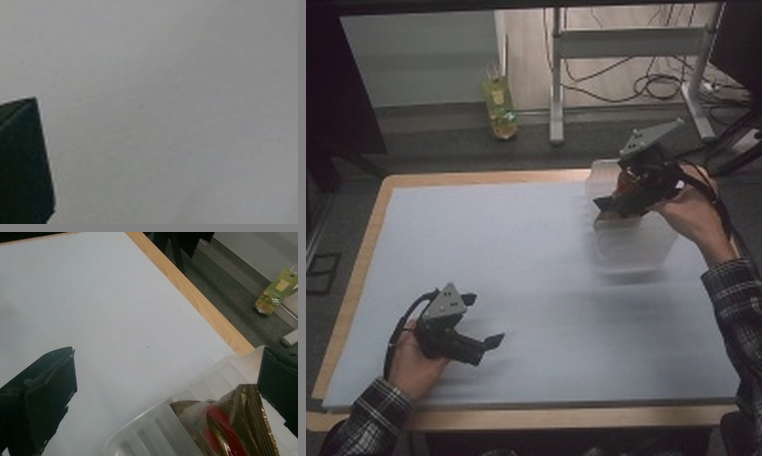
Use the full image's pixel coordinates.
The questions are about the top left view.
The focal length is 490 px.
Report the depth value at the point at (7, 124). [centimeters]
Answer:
8.9
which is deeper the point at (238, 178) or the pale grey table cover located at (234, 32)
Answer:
pale grey table cover located at (234, 32)
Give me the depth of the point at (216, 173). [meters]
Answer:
0.152
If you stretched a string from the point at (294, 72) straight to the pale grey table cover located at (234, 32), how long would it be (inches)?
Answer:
1.2
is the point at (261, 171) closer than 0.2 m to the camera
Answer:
yes
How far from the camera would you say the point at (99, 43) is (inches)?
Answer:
7.6
